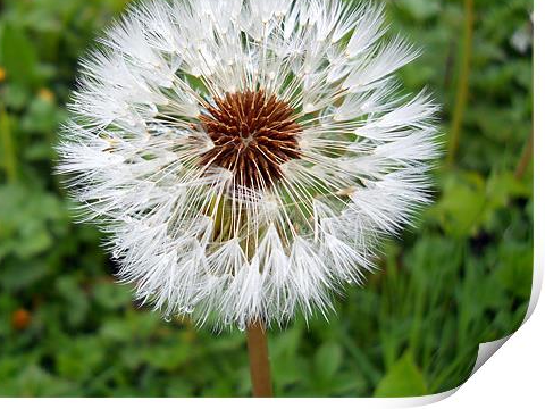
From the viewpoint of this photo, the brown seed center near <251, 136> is 16.0 centimeters away.
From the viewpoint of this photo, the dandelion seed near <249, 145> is 16.0 centimeters away.
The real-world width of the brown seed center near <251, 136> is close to 1.3 centimeters.
